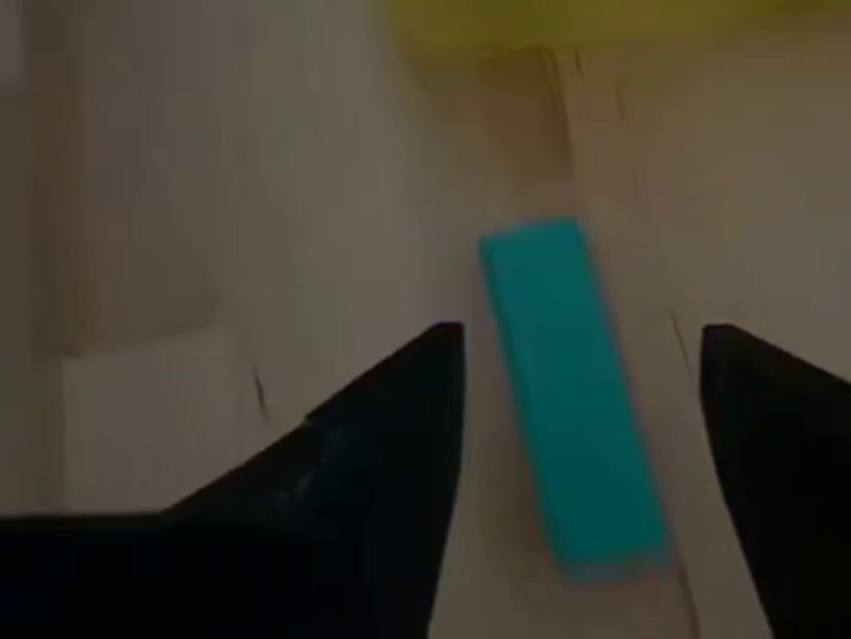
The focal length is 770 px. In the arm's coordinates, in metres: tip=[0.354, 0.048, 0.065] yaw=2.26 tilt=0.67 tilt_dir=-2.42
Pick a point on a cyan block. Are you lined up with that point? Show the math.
Cyan block: pixel (557, 345)
Going straight down, the gripper lands at: (572, 391)
Error right in the picture: about -0.003 m
Error up in the picture: about 0.010 m
Picture right, in the arm's axes = (cos(yaw), sin(yaw)) = (cos(2.26), sin(2.26)) = (-0.636, 0.772)
Picture up, in the arm's axes = (-sin(yaw), cos(yaw)) = (-0.772, -0.636)
Move = error right * picture right + error up * picture up = -0.003 * (-0.636, 0.772) + 0.010 * (-0.772, -0.636) = (-0.006, -0.009) m
Target = tip + move = (0.354, 0.048) + (-0.006, -0.009) = (0.348, 0.039) m
Length of the move = sqrt((-0.006)^2 + (-0.009)^2) = 0.011 m
Lined up (within 0.02 m)? 0.011 < 0.02, so yes
